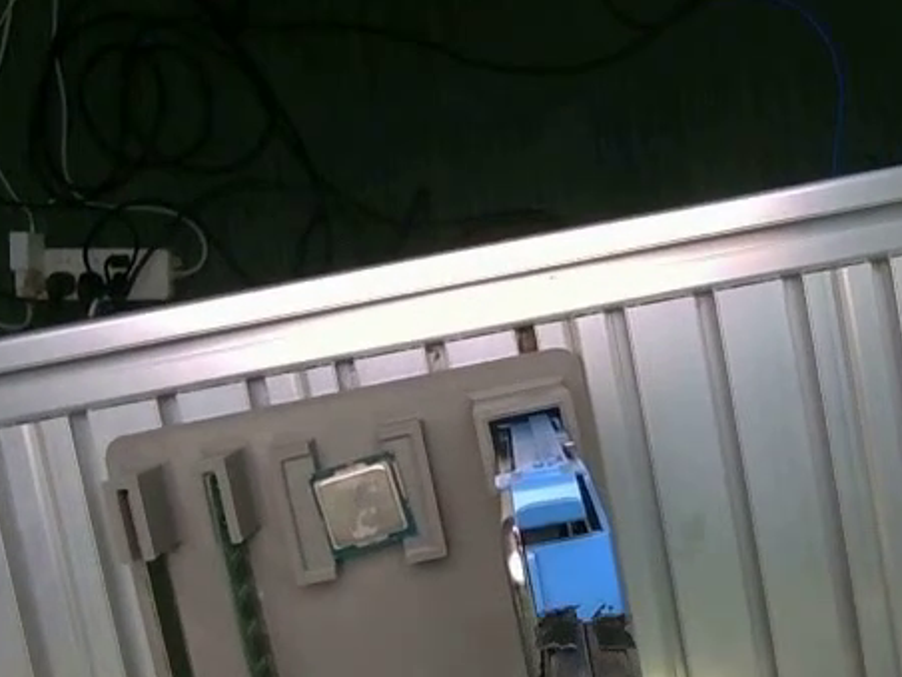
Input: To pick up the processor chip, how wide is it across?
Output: 3.4 centimeters.
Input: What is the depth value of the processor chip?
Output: 32.6 centimeters.
